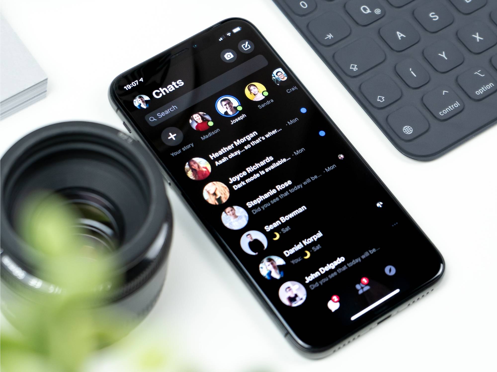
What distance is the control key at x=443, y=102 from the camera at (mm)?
377 millimetres
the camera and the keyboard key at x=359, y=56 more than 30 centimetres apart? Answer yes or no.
yes
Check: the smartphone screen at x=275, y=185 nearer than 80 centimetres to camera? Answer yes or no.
yes
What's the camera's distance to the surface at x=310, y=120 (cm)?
36.8 centimetres
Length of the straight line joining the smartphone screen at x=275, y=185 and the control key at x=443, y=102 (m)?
0.085 metres
